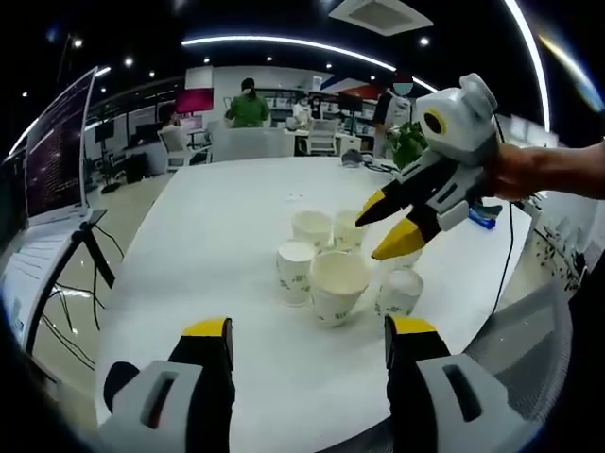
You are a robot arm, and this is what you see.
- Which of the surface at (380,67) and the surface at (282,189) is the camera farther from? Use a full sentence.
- Of the two, the surface at (380,67) and the surface at (282,189), the farther is the surface at (380,67).
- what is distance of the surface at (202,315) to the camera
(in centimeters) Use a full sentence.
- The distance between the lens and the surface at (202,315) is 25.8 cm.
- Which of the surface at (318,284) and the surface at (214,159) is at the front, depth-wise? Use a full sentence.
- Of the surface at (318,284) and the surface at (214,159), the lower depth value goes to the surface at (318,284).
